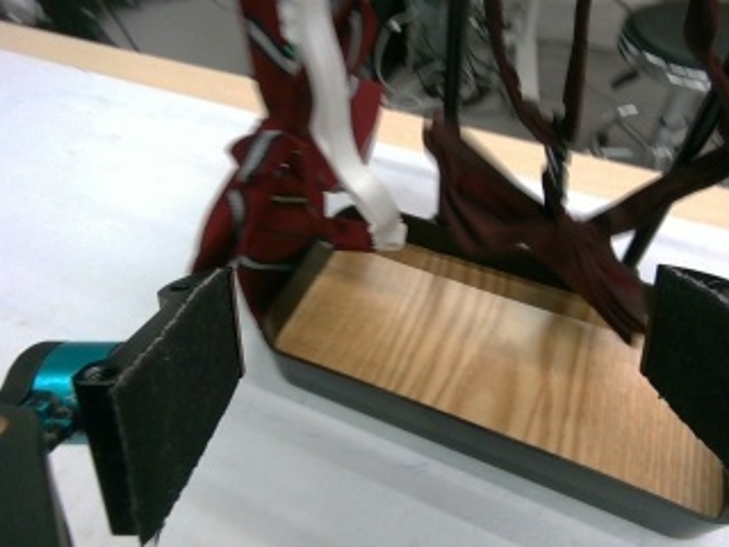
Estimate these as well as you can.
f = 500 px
Input: Which of the two, the wooden floor seen at (x=454, y=331) or the surface at (x=604, y=222), is further from the camera?
Output: The wooden floor seen at (x=454, y=331)
Input: Distance from camera: which is greater, the surface at (x=440, y=124) or the surface at (x=201, y=112)?
Output: The surface at (x=201, y=112)
Input: From the camera, how far is the white strap seen at (x=333, y=126)? Roughly is fine.
Output: 0.17 m
Input: The surface at (x=258, y=338) closer than 0.2 m to the lens?
Output: No
Input: Depth to the surface at (x=659, y=523), please. Roughly is fine.
Output: 0.17 m
Input: From this vantage point, how far off is the surface at (x=438, y=450)? Roughly is fine.
Output: 0.21 m
